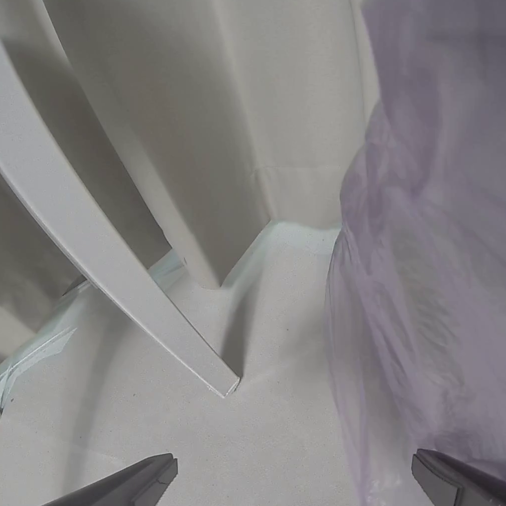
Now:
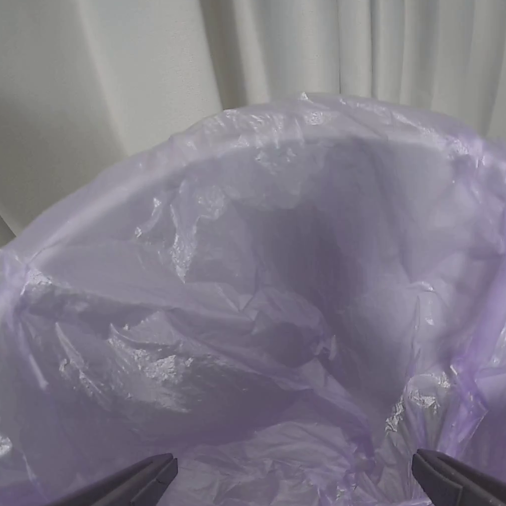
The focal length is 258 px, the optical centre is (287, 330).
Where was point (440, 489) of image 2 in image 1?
on the gripper
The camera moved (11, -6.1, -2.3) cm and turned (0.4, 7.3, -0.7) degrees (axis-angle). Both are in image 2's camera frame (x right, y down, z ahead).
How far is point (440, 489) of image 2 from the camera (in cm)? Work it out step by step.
Match in image 1: it moves with the camera, so can't triangulate
Estimated depth ≈ 6.8 cm
